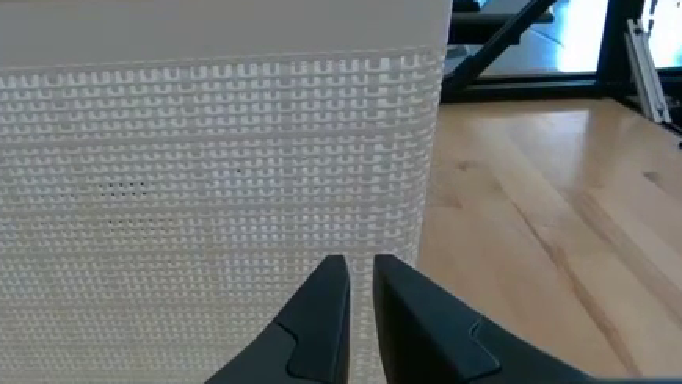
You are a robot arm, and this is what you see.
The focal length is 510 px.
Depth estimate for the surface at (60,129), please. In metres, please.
approx. 0.157 meters
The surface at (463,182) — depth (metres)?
approx. 0.517 meters
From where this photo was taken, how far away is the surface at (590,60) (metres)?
approx. 0.807 meters
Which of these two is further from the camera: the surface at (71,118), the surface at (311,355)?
the surface at (71,118)
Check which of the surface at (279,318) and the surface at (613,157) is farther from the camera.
the surface at (613,157)
